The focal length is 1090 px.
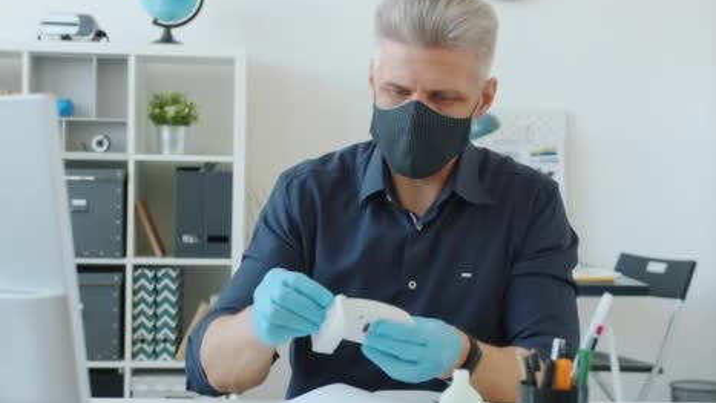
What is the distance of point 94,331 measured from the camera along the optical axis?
364cm

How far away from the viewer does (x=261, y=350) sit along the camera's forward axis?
1644 mm

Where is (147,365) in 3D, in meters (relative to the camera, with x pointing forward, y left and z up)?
(3.66, 0.70, -0.55)

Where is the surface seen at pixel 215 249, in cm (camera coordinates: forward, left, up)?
(370, 48, -16)

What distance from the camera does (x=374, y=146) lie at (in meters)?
1.92

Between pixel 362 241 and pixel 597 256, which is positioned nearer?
pixel 362 241

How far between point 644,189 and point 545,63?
61cm

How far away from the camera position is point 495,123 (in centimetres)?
389

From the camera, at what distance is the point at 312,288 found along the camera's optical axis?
1394mm

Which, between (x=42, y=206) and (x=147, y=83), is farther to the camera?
(x=147, y=83)

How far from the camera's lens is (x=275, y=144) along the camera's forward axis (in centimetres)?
403

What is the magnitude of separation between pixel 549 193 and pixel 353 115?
7.18ft

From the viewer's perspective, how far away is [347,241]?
1846 mm

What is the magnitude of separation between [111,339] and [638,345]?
6.42ft

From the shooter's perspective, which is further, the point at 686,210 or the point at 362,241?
the point at 686,210

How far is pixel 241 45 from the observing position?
13.1ft

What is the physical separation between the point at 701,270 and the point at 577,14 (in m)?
1.08

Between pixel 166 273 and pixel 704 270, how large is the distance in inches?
79.8

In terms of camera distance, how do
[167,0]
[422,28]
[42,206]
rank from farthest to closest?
[167,0] → [422,28] → [42,206]

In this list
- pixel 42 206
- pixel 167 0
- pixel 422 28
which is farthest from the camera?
pixel 167 0

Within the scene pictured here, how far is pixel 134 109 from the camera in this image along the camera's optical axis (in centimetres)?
369

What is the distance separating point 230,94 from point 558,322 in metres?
2.46

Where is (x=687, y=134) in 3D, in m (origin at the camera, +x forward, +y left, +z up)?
(4.15, -1.26, 0.26)
